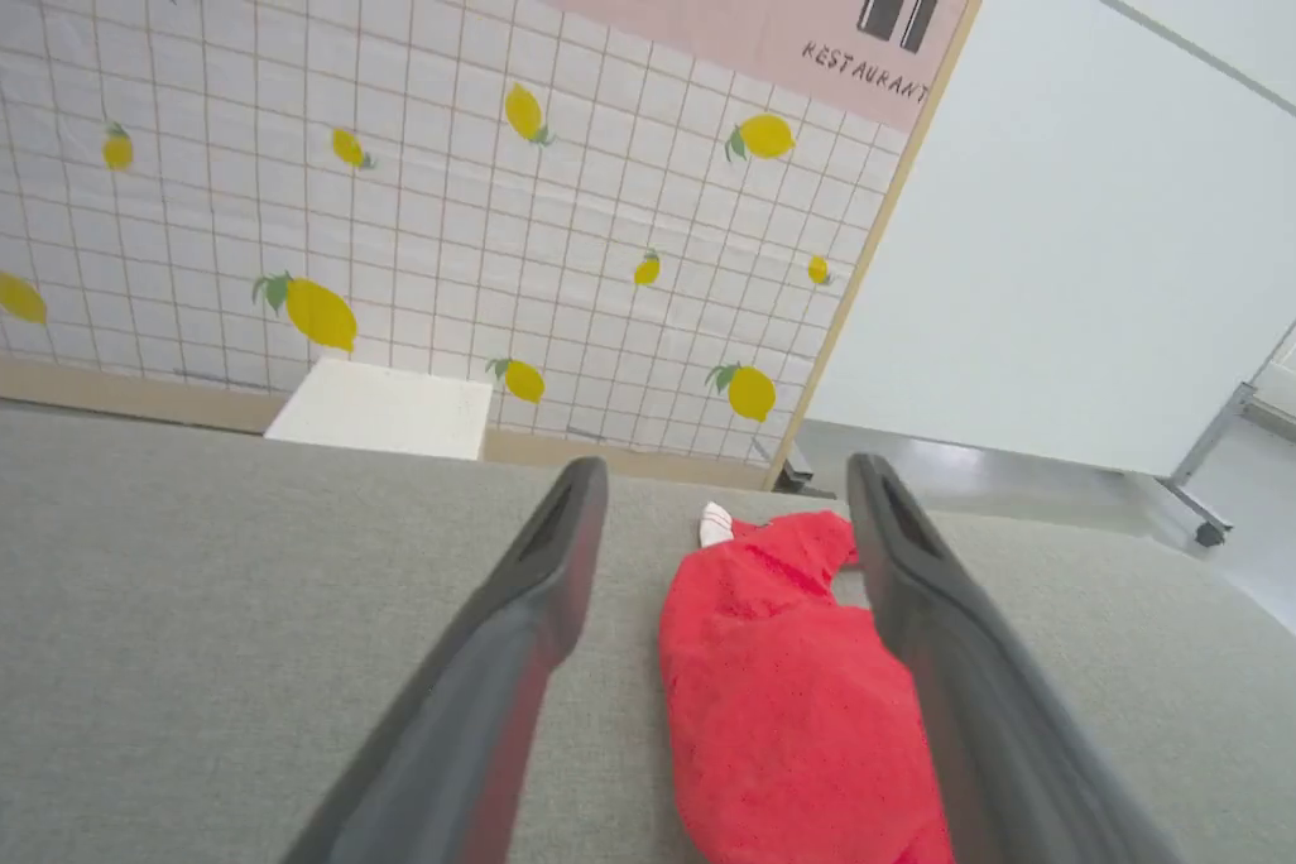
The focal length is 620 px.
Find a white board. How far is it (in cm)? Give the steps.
Location: (1131, 212)
Edge pixels: (1031, 453), (1201, 59)
Span in the image = √((1201 - 1031)² + (453 - 59)²) = 429 px
Actual span ≈ 78.1 cm
Distance = focal length × actual span / span in the image = 620 × 78.1 / 429 = 112.9 cm
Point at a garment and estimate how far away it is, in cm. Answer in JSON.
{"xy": [805, 785], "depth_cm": 21.4}
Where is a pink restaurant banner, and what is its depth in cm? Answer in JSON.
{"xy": [850, 52], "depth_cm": 72.8}
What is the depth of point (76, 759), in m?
0.192
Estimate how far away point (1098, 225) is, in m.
1.114
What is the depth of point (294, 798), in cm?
20.2
